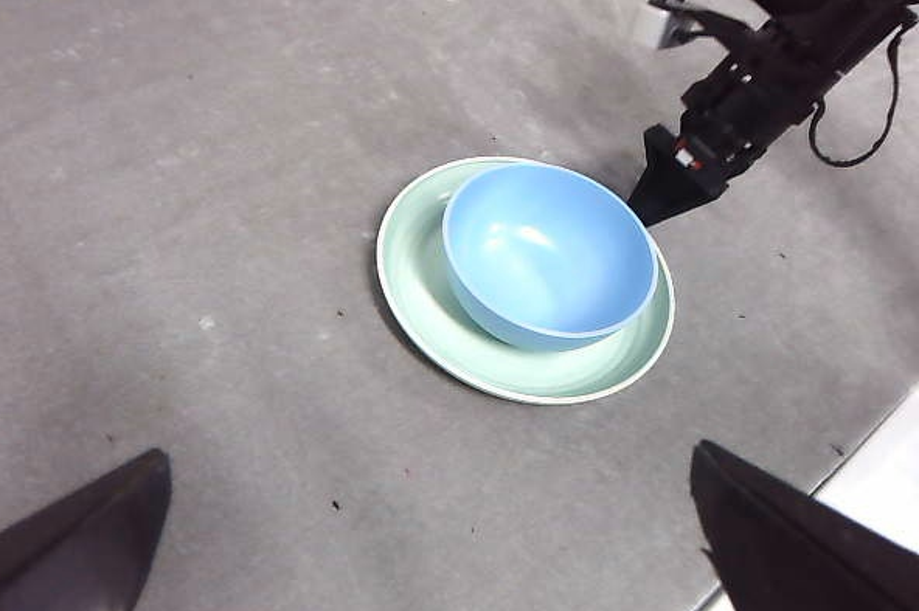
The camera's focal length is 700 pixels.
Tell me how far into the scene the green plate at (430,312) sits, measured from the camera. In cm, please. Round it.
From the lens, the green plate at (430,312) is about 45 cm away.
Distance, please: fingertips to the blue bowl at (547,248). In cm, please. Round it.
The blue bowl at (547,248) sits 39 cm from the gripper's fingertips.
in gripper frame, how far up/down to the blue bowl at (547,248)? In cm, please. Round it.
The up/down offset of the blue bowl at (547,248) from the tool axis, in gripper coordinates, is 7 cm down.
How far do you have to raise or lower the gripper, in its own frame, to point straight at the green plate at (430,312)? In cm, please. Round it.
The up/down move of the end effector in its own frame that lines it up with the green plate at (430,312) is 10 cm down.
